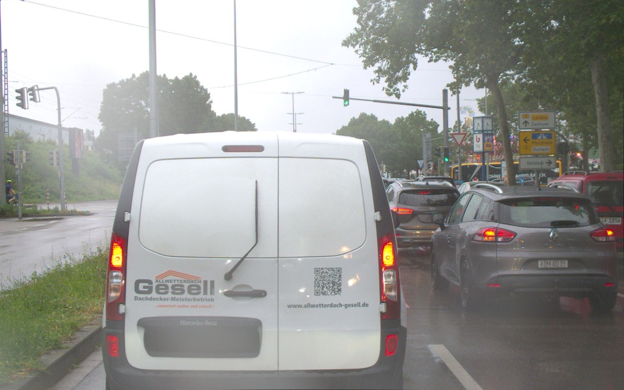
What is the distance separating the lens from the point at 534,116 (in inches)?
1712

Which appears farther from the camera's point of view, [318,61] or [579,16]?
[579,16]

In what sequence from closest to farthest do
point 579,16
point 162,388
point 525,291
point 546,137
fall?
1. point 162,388
2. point 525,291
3. point 579,16
4. point 546,137

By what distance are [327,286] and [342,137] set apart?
32.2 inches

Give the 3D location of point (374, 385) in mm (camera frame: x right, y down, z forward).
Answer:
(348, 1044, 6009)

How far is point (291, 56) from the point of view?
5.97 meters

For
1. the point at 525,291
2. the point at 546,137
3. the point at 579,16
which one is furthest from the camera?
the point at 546,137

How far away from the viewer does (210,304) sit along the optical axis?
593 cm

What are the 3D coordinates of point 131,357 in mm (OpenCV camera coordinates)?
(-970, 900, 6059)

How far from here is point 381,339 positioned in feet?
19.9

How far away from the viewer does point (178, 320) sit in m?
5.98

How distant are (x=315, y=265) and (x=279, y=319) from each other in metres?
0.35

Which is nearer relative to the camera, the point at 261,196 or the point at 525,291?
the point at 261,196

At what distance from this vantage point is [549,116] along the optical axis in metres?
43.4

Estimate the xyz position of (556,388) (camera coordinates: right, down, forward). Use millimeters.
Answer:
(2621, 2077, 11819)

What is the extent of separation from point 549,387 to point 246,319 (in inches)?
262

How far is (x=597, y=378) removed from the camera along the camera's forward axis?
38.9ft

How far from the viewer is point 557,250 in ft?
39.2

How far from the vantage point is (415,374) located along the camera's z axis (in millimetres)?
5949

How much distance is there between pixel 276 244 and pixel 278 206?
205mm

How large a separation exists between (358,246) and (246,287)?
64cm

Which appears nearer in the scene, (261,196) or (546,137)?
(261,196)

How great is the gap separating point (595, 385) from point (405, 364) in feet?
20.8
